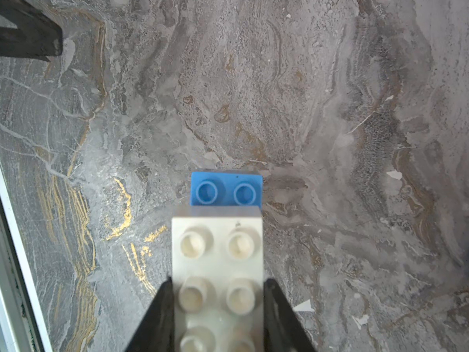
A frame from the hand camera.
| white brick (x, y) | [218, 240] |
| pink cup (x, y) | Not in view. |
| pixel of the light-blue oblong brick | [226, 190] |
